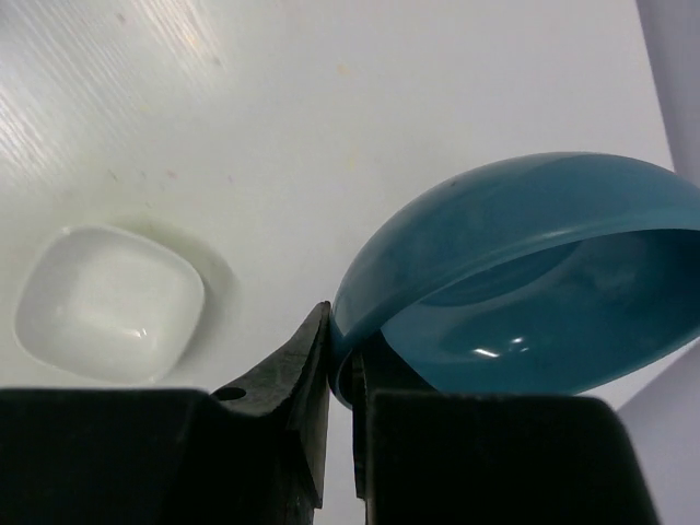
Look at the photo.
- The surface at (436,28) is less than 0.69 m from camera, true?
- yes
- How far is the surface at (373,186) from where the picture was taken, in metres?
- 0.365 m
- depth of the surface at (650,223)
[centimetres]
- 8.3 cm
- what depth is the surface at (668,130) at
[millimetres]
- 466 mm
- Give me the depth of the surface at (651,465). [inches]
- 19.7 in
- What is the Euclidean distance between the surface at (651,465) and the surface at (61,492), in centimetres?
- 63.7 cm
